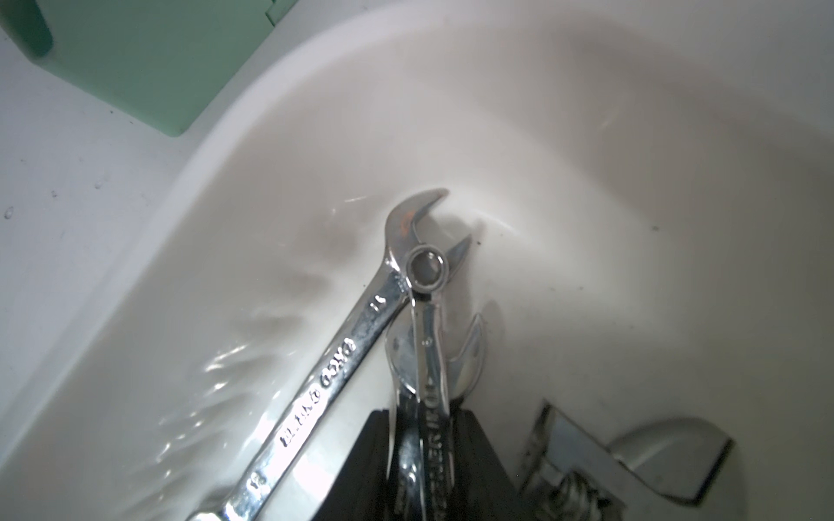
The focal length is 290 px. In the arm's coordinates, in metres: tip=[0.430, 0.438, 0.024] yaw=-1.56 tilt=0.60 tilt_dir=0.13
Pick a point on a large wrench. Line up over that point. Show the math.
Large wrench: at (386, 295)
Where the gripper would land: (417, 425)
Gap right in the picture ≈ -0.011 m
Gap up in the picture ≈ 0.039 m
Picture right, in the arm's axes = (cos(yaw), sin(yaw)) = (cos(-1.56), sin(-1.56)) = (0.011, -1.000)
Picture up, in the arm's axes = (-sin(yaw), cos(yaw)) = (1.000, 0.011)
Move = gap right × picture right + gap up × picture up = -0.011 × (0.011, -1.000) + 0.039 × (1.000, 0.011) = (0.039, 0.011) m
Target = tip + move = (0.430, 0.438) + (0.039, 0.011) = (0.469, 0.449) m
Distance to move = √(0.039² + 0.011²) = 0.041 m
Lined up before the move (within 0.02 m)? 0.041 ≥ 0.02, so no
